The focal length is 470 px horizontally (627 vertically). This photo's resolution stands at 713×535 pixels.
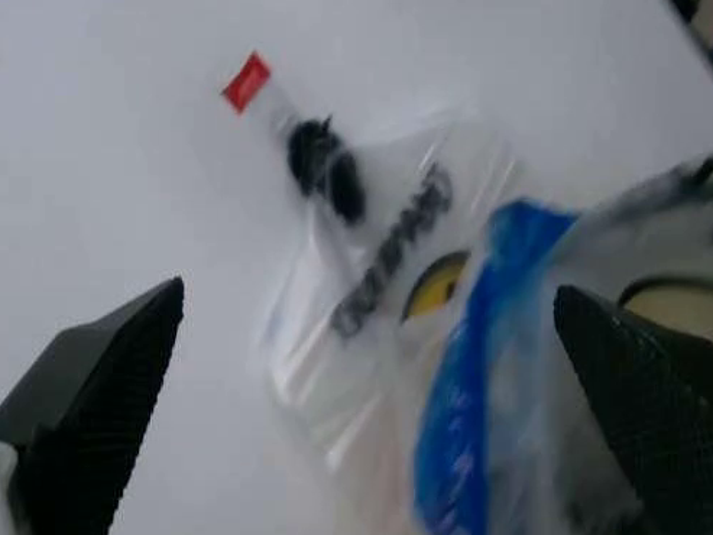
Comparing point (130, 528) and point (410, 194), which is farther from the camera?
point (410, 194)

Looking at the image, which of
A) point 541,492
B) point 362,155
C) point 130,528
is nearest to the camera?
point 541,492

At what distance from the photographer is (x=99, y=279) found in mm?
403

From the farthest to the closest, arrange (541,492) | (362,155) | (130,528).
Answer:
(362,155) > (130,528) > (541,492)

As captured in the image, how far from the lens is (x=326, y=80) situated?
0.50m

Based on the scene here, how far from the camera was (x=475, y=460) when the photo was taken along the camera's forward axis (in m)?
0.20

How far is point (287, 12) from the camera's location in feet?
1.63

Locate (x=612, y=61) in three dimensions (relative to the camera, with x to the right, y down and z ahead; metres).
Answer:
(0.328, -0.198, 0.627)

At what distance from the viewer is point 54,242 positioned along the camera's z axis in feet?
1.30

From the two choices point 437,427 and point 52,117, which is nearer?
point 437,427

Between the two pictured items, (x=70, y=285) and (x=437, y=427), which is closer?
(x=437, y=427)

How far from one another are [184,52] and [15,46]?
5.77 inches

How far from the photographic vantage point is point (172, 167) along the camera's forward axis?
0.44 metres

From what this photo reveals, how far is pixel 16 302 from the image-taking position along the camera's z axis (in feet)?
1.24

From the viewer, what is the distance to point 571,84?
1.972 feet

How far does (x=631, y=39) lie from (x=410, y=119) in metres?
0.34

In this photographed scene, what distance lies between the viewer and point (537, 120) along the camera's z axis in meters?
0.58

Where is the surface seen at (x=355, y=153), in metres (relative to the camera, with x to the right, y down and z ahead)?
(-0.002, -0.086, 0.484)

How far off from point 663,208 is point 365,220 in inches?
10.79

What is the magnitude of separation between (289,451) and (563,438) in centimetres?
29.3

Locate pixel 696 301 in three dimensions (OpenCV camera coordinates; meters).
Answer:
(0.157, 0.012, 0.224)

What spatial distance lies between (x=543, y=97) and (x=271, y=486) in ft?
1.51

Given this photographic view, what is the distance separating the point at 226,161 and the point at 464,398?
12.97 inches
